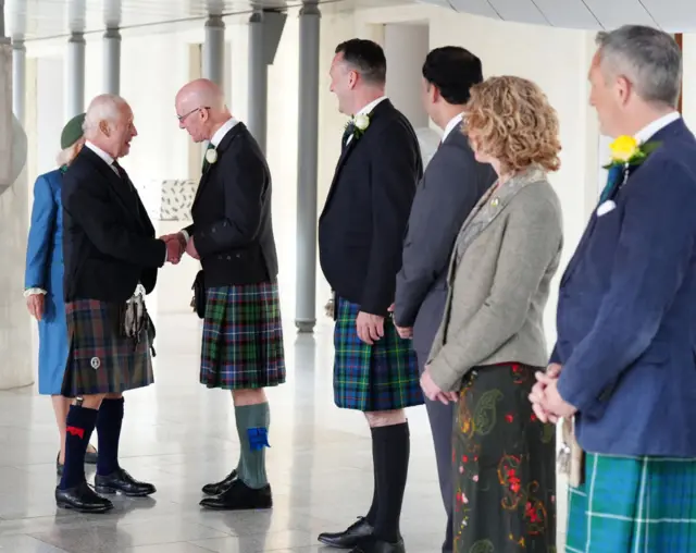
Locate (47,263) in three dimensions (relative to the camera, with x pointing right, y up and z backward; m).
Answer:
(-1.28, 0.05, -5.82)

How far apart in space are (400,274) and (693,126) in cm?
812

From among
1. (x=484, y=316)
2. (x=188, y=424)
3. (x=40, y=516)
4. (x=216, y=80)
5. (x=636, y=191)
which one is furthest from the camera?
(x=216, y=80)

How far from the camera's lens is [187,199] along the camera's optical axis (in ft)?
51.2

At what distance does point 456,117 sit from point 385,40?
34.0 ft

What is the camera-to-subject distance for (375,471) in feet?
15.1

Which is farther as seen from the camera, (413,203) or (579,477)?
(413,203)

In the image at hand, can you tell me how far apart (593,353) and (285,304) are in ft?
42.5

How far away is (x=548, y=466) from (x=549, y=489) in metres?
0.06

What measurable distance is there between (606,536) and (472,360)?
73cm

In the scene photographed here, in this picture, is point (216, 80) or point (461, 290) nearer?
point (461, 290)

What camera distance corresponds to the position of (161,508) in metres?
5.28

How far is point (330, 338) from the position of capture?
12430 mm

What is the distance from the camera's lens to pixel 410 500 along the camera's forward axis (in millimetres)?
5492

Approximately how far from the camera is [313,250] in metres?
13.2

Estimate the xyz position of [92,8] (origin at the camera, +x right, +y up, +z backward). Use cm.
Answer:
(-264, 278, -1413)

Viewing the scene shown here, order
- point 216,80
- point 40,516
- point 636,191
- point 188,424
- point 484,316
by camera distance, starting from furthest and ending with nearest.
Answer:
point 216,80
point 188,424
point 40,516
point 484,316
point 636,191

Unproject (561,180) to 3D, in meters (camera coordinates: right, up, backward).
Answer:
(1.91, 0.86, -12.18)

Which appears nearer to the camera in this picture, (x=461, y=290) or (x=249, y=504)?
(x=461, y=290)

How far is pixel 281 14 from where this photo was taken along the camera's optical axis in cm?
1341

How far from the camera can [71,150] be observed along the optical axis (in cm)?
570

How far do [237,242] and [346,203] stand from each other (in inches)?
28.5

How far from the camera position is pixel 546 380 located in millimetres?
2848
